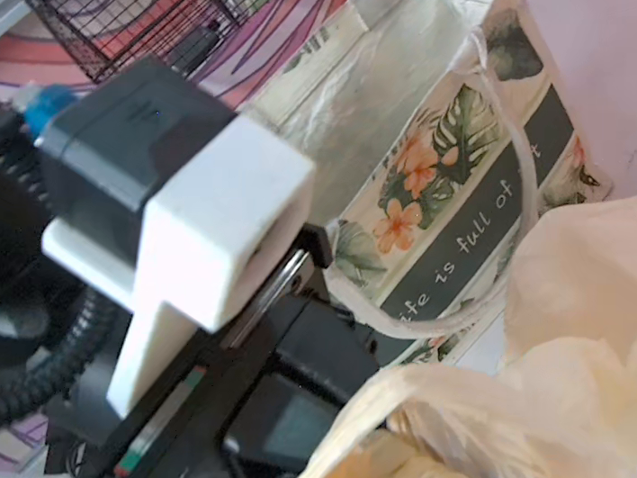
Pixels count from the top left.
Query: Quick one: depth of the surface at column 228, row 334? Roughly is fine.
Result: It's roughly 0.20 m from the lens.
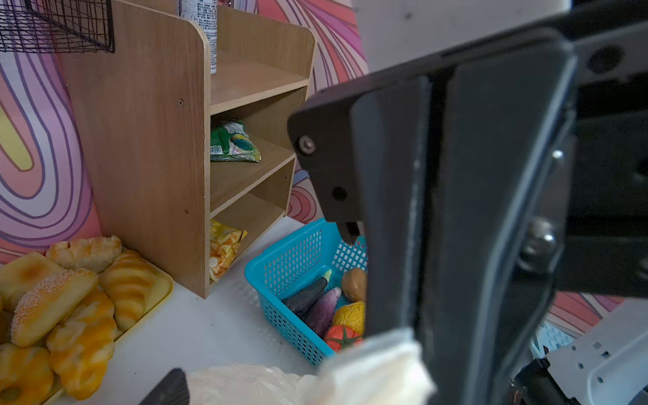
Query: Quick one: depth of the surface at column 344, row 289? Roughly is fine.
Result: It's roughly 0.57 m from the lens.
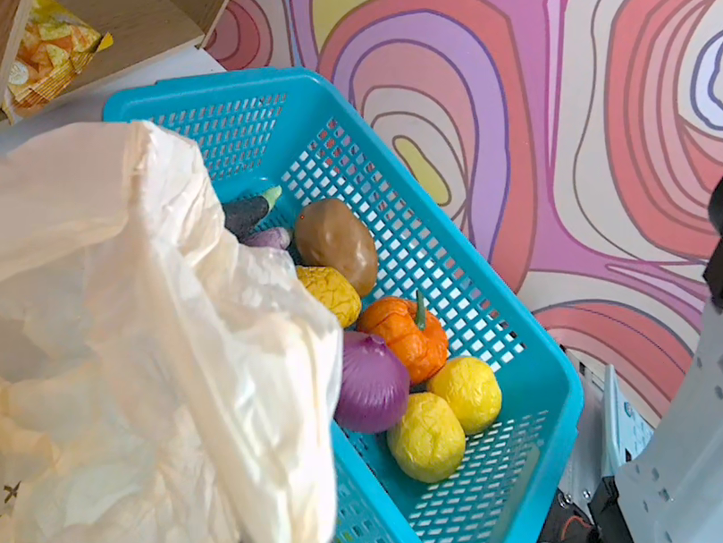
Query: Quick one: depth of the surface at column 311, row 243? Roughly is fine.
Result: It's roughly 0.52 m from the lens.
